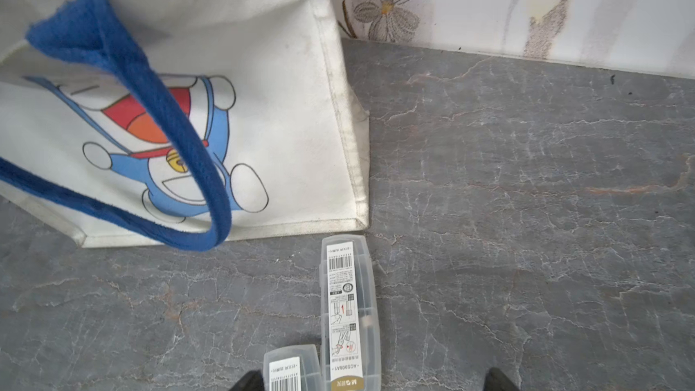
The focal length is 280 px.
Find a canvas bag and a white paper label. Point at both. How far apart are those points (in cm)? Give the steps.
Canvas bag: pixel (139, 154), depth ≈ 23.0 cm
White paper label: pixel (341, 275), depth ≈ 24.1 cm
Difference in the image plane ≈ 19.3 cm
Depth difference = 24.1 − 23.0 = 1.1 cm
Distance = √(difference in the image plane² + depth difference²) = √(19.3² + 1.1²) = 19.3 cm
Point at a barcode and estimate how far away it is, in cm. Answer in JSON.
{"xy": [284, 386], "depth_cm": 21.4}
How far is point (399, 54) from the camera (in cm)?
39.4
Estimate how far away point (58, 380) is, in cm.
25.2
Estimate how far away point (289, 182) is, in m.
0.246
